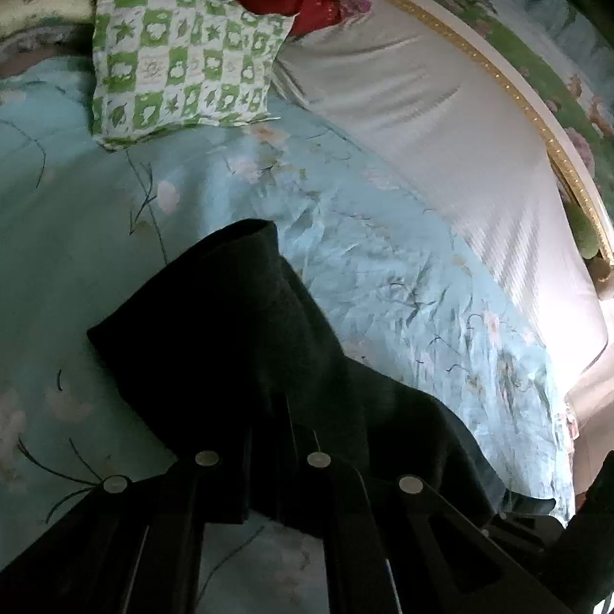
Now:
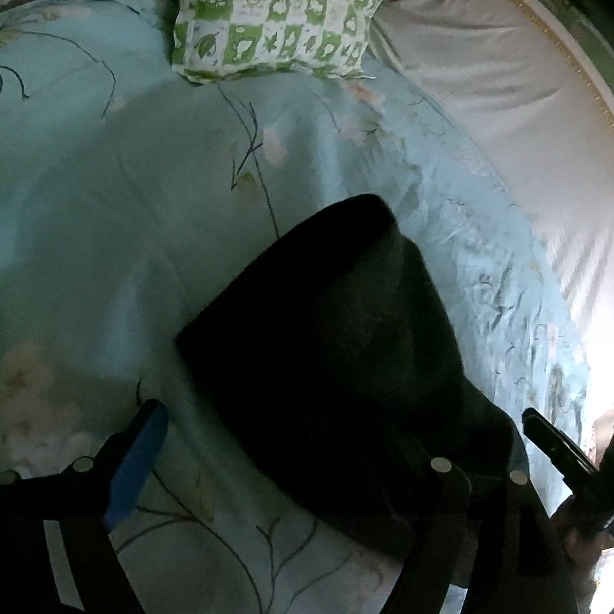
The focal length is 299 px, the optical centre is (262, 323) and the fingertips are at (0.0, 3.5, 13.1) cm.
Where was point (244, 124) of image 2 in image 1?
[141, 182]
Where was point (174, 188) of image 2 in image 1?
[85, 238]
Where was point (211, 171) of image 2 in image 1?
[114, 222]
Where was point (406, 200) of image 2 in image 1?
[299, 223]
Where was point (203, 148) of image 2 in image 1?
[108, 204]
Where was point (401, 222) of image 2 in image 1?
[287, 241]
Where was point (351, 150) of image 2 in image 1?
[243, 188]
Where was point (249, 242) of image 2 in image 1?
[142, 272]
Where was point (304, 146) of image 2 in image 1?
[194, 193]
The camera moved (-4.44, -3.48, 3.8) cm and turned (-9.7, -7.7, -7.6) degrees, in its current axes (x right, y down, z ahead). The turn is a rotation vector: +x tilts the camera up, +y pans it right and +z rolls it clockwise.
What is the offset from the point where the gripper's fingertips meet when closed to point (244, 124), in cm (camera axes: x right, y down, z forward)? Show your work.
Same point in image 1: (141, 182)
Lens distortion: too large to triangulate
Estimated depth ≈ 17.8 cm
Right of the camera ≈ -1.2 cm
Down from the camera ≈ -14.2 cm
Offset = (right, down, depth) - fingertips = (-1.2, -14.2, 17.8) - (0.0, 3.5, 13.1) = (-1.2, -17.7, 4.7) cm
Is that point where the fingertips would close? no
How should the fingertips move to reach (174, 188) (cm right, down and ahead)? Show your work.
Same point in image 1: (85, 238)
Lens distortion: too large to triangulate
Estimated depth ≈ 14.5 cm
Right of the camera ≈ -4.7 cm
Down from the camera ≈ -7.3 cm
Offset = (right, down, depth) - fingertips = (-4.7, -7.3, 14.5) - (0.0, 3.5, 13.1) = (-4.7, -10.8, 1.4) cm
Is that point where the fingertips would close? no
